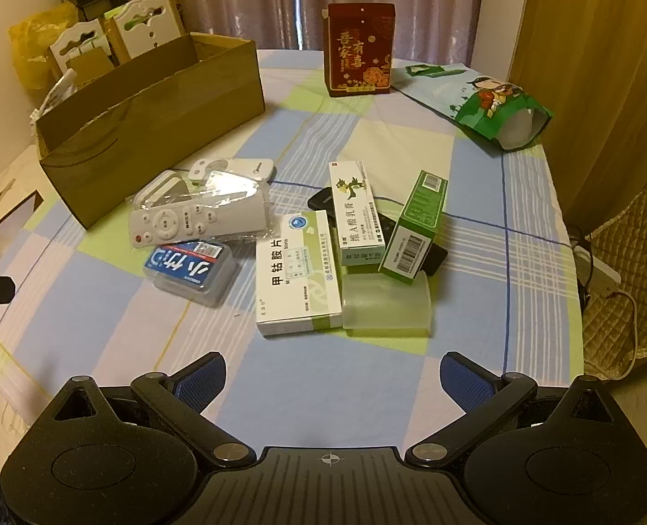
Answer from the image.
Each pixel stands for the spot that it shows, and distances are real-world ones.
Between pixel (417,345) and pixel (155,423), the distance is 24.3 cm.
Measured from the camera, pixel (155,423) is 7.0 cm away.
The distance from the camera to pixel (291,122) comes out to 48.5 cm.
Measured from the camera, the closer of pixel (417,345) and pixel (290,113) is pixel (417,345).
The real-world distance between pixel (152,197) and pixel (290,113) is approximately 27.8 cm.
